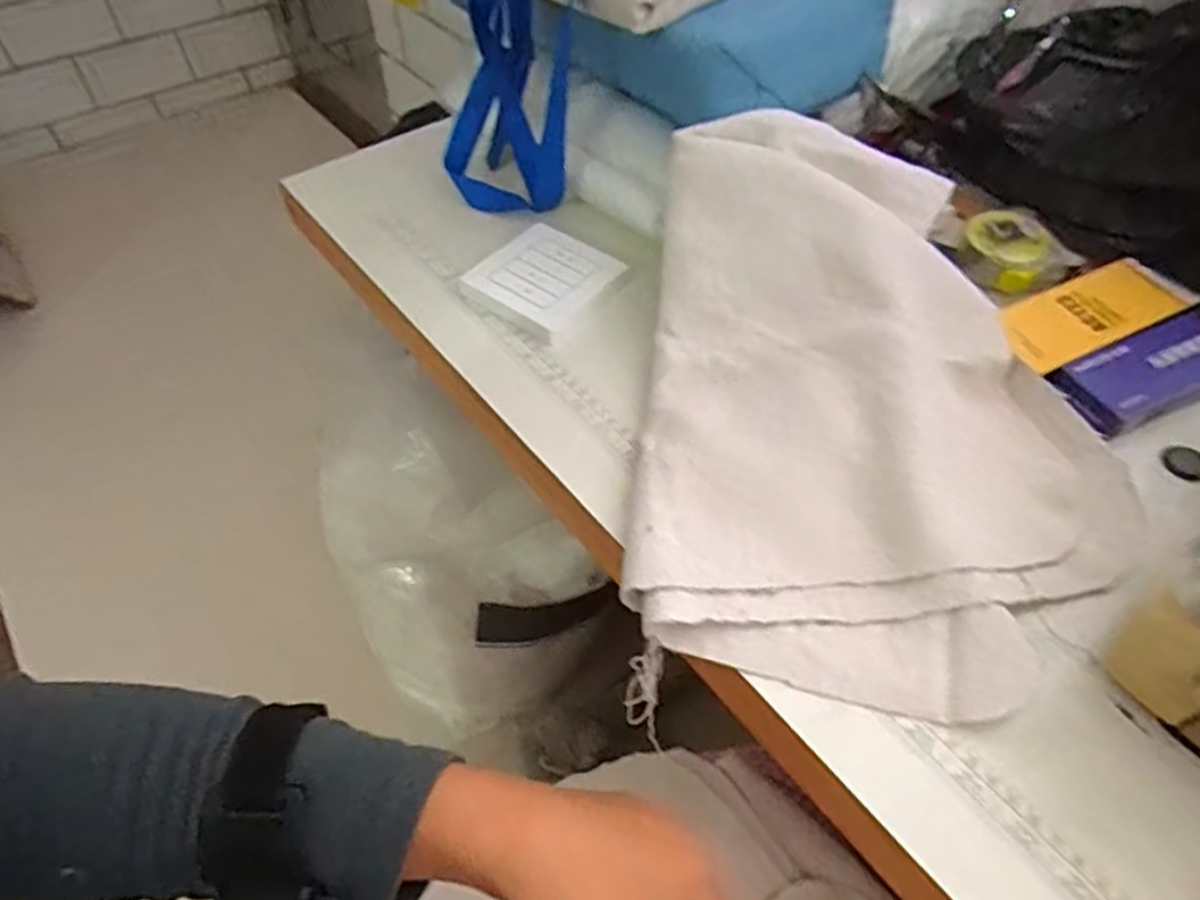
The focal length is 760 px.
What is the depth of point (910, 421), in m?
0.36
